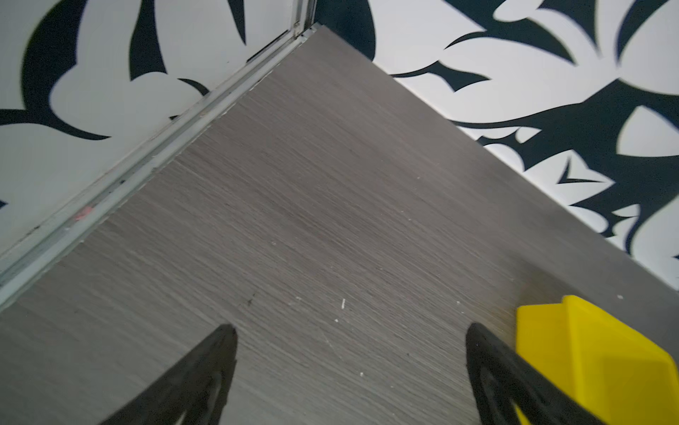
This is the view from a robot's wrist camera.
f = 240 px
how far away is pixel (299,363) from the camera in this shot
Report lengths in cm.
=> 23.8 centimeters
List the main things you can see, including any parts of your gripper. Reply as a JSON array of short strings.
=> ["yellow plastic container", "grey wood-grain surface", "black and white patterned panels", "two dark gripper fingers"]
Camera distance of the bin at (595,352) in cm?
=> 36.0 centimeters
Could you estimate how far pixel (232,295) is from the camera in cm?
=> 24.2 centimeters
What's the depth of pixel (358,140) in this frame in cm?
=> 37.7 centimeters
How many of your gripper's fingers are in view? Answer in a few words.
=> Two fingers.
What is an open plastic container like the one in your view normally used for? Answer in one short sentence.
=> It is normally used for holding or storing things.
